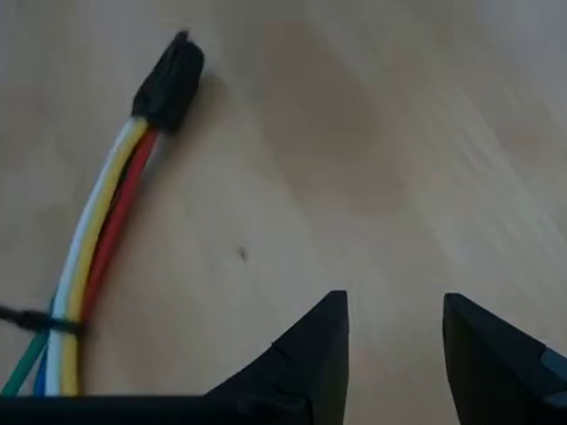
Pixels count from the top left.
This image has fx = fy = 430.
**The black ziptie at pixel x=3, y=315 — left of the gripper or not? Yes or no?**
yes

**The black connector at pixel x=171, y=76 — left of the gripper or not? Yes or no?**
yes

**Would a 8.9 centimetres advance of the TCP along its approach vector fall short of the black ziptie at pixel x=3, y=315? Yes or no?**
no

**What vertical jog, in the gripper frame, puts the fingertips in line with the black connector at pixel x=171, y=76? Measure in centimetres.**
Up 5.7 centimetres.

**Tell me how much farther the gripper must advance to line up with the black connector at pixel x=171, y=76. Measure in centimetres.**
About 10.2 centimetres.

